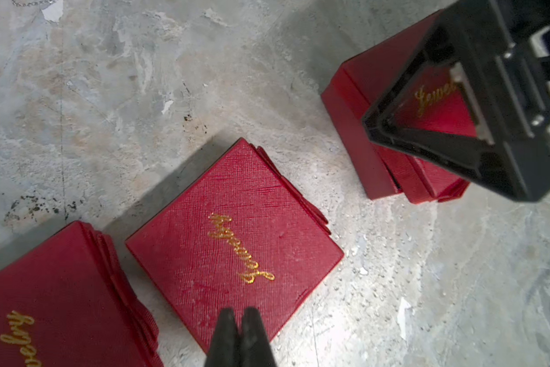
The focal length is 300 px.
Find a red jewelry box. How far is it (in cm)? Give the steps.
Pixel: (238, 247)
Endpoints: (175, 310), (302, 197)
Apparent size = sqrt((302 - 175)**2 + (310 - 197)**2) = 170 px
Physical size ~ 8.7 cm
Distance = focal length * physical size / apparent size = 300 * 8.7 / 170 = 15.4 cm
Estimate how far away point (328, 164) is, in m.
0.212
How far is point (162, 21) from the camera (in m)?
0.230
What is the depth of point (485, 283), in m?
0.201
